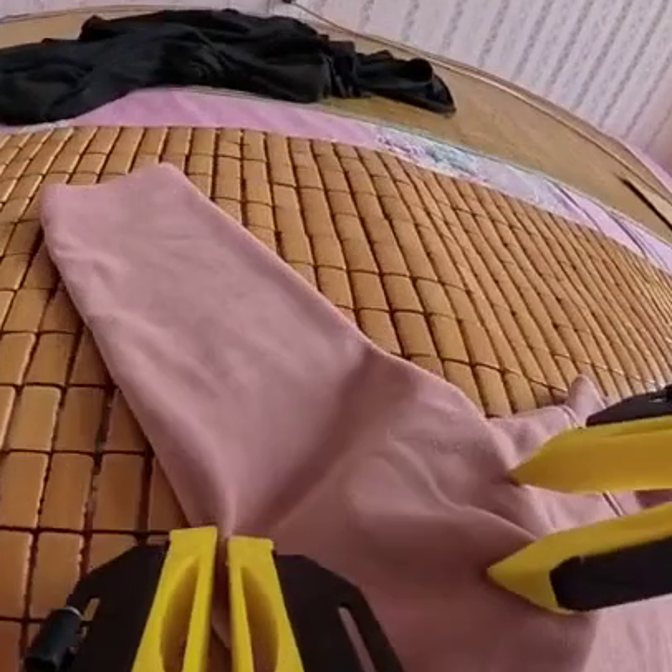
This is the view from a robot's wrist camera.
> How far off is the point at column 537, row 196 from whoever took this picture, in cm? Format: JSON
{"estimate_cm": 66.8}
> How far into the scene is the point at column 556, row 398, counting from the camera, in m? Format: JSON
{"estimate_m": 0.337}
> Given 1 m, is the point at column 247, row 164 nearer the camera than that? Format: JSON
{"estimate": true}
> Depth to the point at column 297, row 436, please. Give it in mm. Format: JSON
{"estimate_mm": 227}
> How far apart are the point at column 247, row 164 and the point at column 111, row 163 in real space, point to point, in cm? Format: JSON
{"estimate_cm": 12.3}
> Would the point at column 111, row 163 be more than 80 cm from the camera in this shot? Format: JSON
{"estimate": false}
